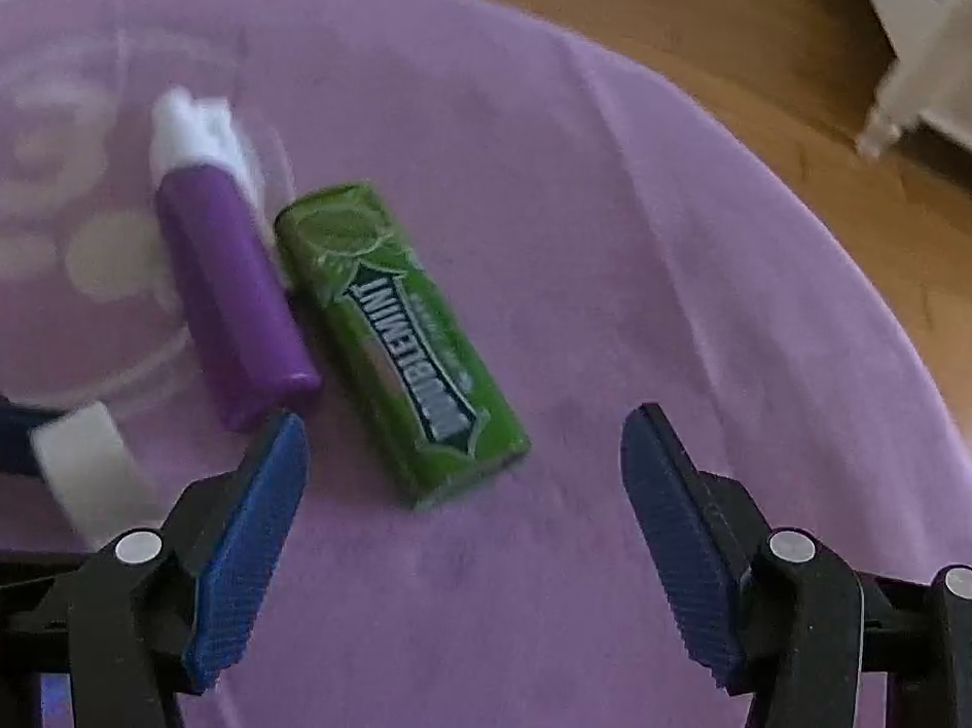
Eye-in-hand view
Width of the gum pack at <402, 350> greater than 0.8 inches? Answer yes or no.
yes

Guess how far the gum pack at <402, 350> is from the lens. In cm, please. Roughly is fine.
15 centimetres

